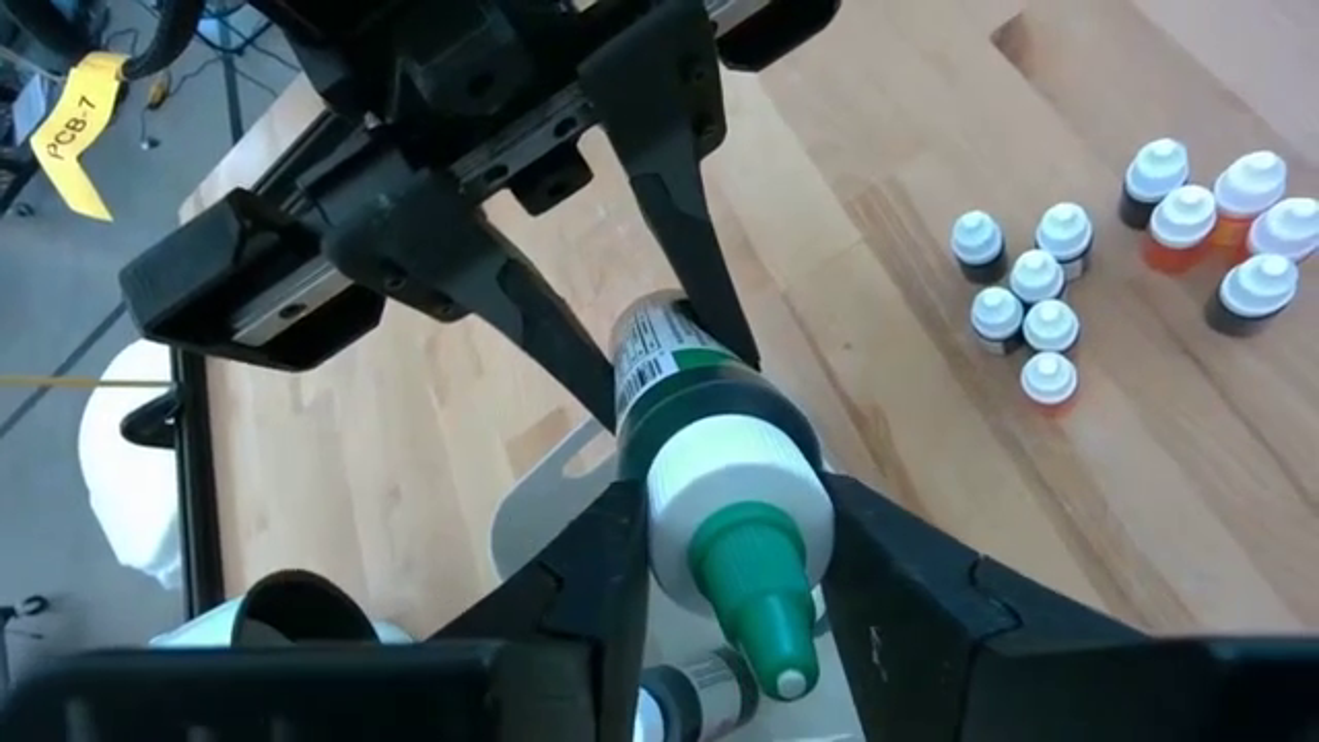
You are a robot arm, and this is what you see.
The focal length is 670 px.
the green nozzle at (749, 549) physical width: 1 centimetre
